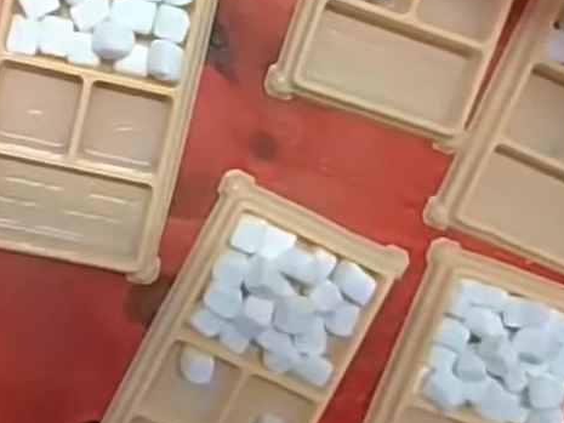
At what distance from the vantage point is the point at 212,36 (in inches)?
12.06

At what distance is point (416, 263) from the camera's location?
0.342 metres

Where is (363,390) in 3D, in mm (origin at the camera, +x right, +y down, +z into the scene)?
(32, 72, 354)

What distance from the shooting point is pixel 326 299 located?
12.99 inches

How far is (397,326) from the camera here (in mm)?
350

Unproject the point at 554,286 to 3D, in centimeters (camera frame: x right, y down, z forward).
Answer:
(10.9, 2.9, 35.1)

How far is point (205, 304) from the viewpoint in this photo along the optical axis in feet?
1.042

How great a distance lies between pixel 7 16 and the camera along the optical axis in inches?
11.09

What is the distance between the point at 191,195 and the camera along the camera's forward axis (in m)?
0.320

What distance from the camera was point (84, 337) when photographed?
1.088 feet

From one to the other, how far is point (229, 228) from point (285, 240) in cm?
2.2

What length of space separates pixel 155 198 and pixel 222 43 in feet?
0.207

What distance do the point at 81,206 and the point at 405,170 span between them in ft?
0.420

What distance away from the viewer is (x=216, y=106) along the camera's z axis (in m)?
0.312

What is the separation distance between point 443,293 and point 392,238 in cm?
2.9

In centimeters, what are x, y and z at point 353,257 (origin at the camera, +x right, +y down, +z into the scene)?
(2.7, 1.7, 33.1)

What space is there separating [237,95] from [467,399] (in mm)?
154

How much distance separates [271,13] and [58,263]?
0.411 feet
